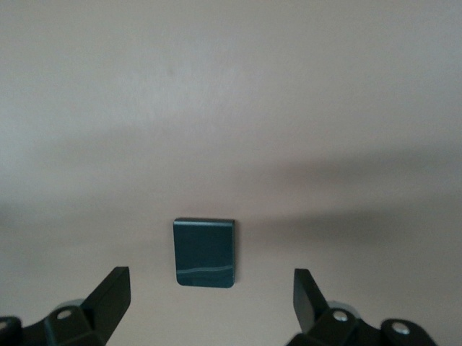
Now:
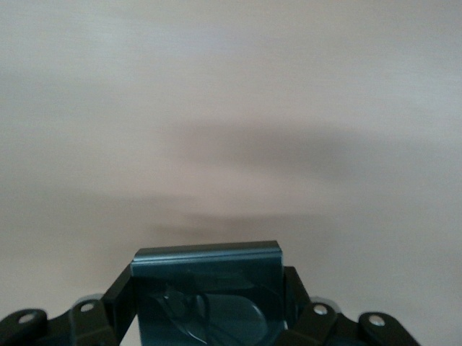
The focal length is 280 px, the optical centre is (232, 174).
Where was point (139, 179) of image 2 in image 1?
[400, 84]
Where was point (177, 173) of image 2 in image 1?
[428, 70]
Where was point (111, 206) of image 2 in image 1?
[382, 113]
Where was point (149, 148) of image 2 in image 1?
[404, 58]
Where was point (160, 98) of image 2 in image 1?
[406, 19]
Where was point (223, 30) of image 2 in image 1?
out of view
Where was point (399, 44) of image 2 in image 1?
out of view
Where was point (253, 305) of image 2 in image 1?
out of view
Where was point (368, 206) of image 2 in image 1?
out of view
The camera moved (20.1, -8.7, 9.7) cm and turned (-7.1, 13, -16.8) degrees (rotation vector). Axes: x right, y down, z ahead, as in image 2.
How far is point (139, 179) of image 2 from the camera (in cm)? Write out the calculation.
Same point in image 1: (400, 84)
Lens distortion: small
Corrected for the turn = (400, 84) rotated by (7.1, -13, 16.8) degrees = (349, 97)
Shift in x = 349 - 139 = 210 px
Pixels from centre = 349 - 232 = 117 px
Depth = (focal length · move right - pixels from centre · move ahead) / shift = (280 · 20.1 - 117 · 9.7) / 210 = (5628 - 1134.9) / 210 = 4493.1 / 210 = 21.4 cm
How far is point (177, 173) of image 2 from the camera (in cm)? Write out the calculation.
Same point in image 1: (428, 70)
Lens distortion: small
Corrected for the turn = (428, 70) rotated by (7.1, -13, 16.8) degrees = (374, 94)
Shift in x = 374 - 177 = 197 px
Pixels from centre = 374 - 232 = 142 px
Depth = (focal length · move right - pixels from centre · move ahead) / shift = (280 · 20.1 - 142 · 9.7) / 197 = (5628 - 1377.4) / 197 = 4250.6 / 197 = 21.6 cm
